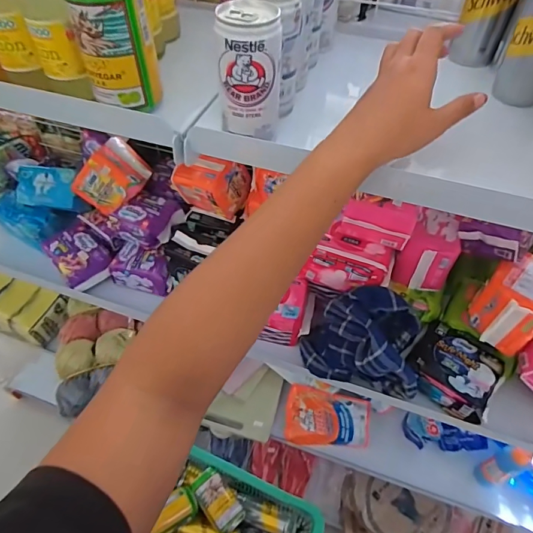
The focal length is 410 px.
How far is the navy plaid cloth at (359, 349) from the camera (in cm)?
62.0
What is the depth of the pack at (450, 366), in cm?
61.3
